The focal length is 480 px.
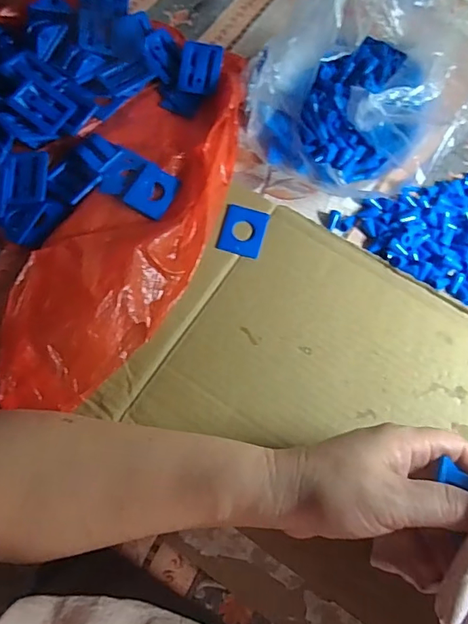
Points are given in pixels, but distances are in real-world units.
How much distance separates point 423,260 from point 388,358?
85 millimetres

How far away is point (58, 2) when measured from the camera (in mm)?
439

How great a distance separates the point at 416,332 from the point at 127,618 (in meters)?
0.265

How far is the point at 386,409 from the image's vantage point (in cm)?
34.0

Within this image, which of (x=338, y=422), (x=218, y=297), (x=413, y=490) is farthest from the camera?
(x=218, y=297)

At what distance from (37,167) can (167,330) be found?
171mm

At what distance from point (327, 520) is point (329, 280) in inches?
7.27

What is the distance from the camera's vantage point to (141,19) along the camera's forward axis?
0.440 meters

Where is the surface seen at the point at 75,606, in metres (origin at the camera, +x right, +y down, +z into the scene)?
(-0.085, 0.159, 0.259)

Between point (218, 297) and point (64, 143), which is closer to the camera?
point (218, 297)

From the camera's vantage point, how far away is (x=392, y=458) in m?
0.258

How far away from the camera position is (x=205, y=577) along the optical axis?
30.3cm

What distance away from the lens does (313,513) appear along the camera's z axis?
0.796ft

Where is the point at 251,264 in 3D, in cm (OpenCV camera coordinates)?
(1.3, -3.7, 37.5)

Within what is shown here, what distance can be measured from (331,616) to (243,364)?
16.6cm

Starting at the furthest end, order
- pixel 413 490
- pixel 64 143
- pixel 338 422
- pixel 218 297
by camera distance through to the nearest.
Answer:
pixel 64 143 > pixel 218 297 > pixel 338 422 > pixel 413 490

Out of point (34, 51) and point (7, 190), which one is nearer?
point (7, 190)

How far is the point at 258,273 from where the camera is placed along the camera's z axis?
0.371 m

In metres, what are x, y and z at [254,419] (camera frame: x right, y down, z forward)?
(0.014, 0.073, 0.329)

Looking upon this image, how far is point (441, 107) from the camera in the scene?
37.0 cm

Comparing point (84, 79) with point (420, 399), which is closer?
point (420, 399)

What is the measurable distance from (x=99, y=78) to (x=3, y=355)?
0.258 metres

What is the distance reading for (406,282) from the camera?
1.215 feet
